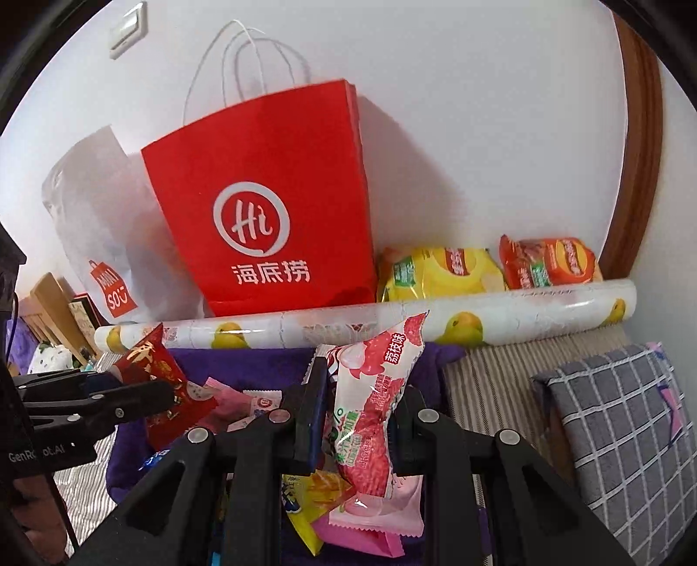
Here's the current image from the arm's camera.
Find a yellow chip bag and give the pixel.
=> [440, 274]
i need the depth for the spot at pixel [186, 217]
Use centimeters.
=> About 23.9 cm
Locate a pink-and-white lychee snack packet and estimate the distance from the camera (centimeters).
=> [374, 392], 8.6 cm
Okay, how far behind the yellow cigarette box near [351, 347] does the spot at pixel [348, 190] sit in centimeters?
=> No yellow cigarette box in view
What's the z-distance of the spot at pixel [549, 291] from the camera in centimeters?
=> About 24.5 cm
Can the camera see the orange chip bag right now? True or false?
=> True
